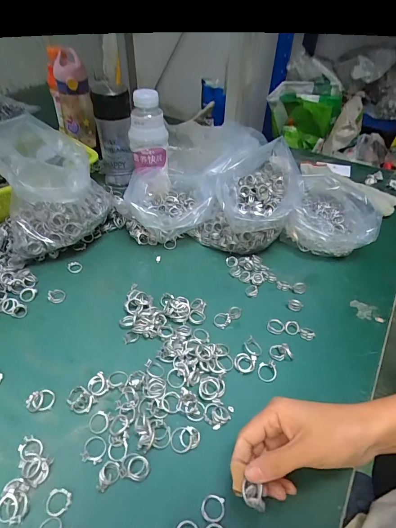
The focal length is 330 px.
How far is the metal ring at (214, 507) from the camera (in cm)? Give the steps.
Edge pixels: (212, 494), (212, 523)
Real span ~ 2.5 cm
Span in the image = 523 - 494 = 29 px
Distance = focal length * real span / span in the image = 330 * 2.5 / 29 = 28.4 cm
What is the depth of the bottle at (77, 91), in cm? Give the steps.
Edge pixels: (65, 47), (85, 144)
Real span ~ 22.5 cm
Span in the image = sqrt((85 - 65)**2 + (144 - 47)**2) = 99 px
Distance = focal length * real span / span in the image = 330 * 22.5 / 99 = 75.0 cm
